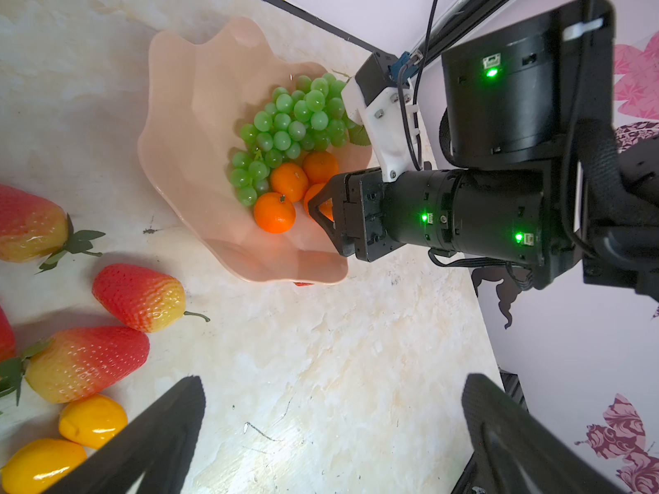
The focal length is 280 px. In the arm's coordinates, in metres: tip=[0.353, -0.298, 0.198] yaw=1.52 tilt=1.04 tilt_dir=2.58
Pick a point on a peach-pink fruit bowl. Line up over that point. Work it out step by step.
Peach-pink fruit bowl: pixel (189, 85)
Going straight down, the gripper lands at: (186, 372)
Gap right in the image ≈ -0.048 m
Gap up in the image ≈ 0.225 m
Image right, in the arm's axes = (cos(yaw), sin(yaw)) = (cos(1.52), sin(1.52)) = (0.051, 0.999)
Image up, in the arm's axes = (-sin(yaw), cos(yaw)) = (-0.999, 0.051)
Move = gap right × image right + gap up × image up = -0.048 × (0.051, 0.999) + 0.225 × (-0.999, 0.051) = (-0.227, -0.036) m
New position = tip + move = (0.353, -0.298) + (-0.227, -0.036) = (0.126, -0.334) m
Distance to move = √((-0.227)² + (-0.036)²) = 0.230 m
Lined up before the move (within 0.02 m)? 0.230 ≥ 0.02, so no
